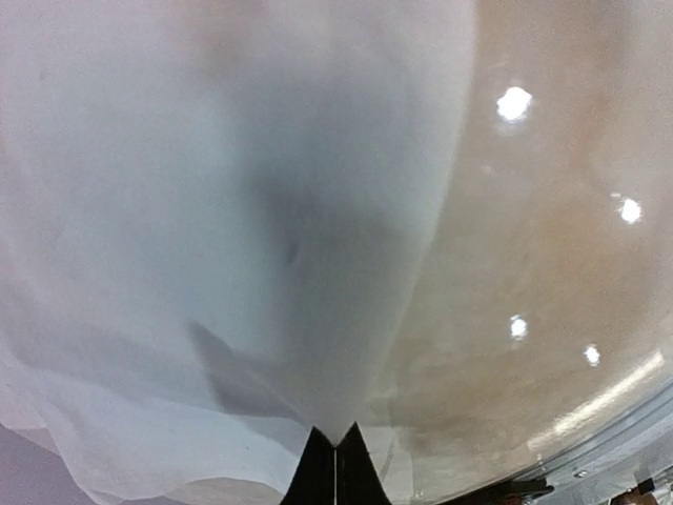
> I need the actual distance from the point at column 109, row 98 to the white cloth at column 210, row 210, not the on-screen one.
0.028m
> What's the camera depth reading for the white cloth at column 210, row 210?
0.064m
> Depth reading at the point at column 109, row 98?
0.050m
